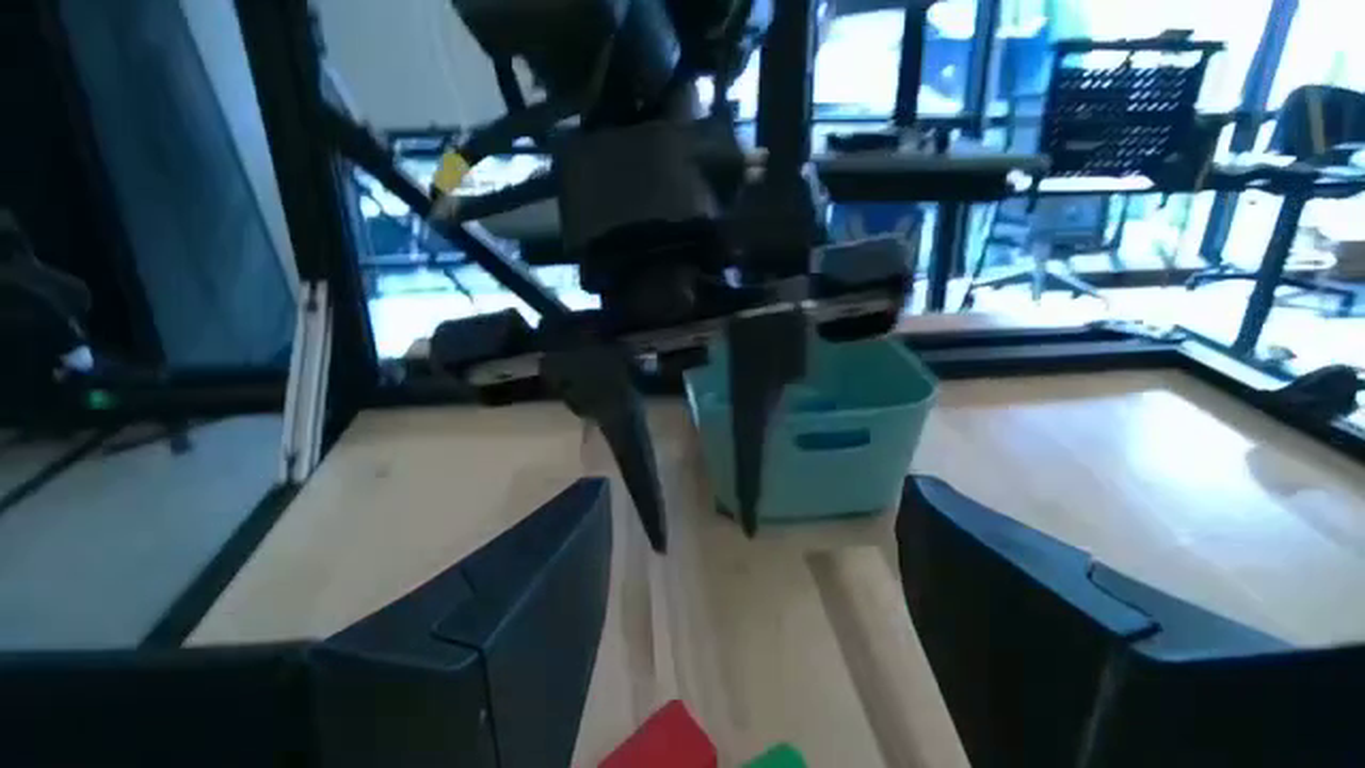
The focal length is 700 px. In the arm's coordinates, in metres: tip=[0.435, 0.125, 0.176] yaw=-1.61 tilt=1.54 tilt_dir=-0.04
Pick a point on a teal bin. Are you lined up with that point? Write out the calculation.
Teal bin: at (845, 427)
Spot straight below the gripper: below the picture
Gap right in the picture ~ 0.069 m
Gap up in the picture ~ 0.257 m
Picture right, in the arm's axes = (cos(yaw), sin(yaw)) = (cos(-1.61), sin(-1.61)) = (-0.039, -0.999)
Picture up, in the arm's axes = (-sin(yaw), cos(yaw)) = (0.999, -0.039)
Move = gap right * picture right + gap up * picture up = 0.069 * (-0.039, -0.999) + 0.257 * (0.999, -0.039) = (0.254, -0.079) m
Target = tip + move = (0.435, 0.125) + (0.254, -0.079) = (0.689, 0.046) m
Distance to move = sqrt(0.254**2 + (-0.079)**2) = 0.266 m
Lined up (within 0.02 m)? 0.266 >= 0.02, so no
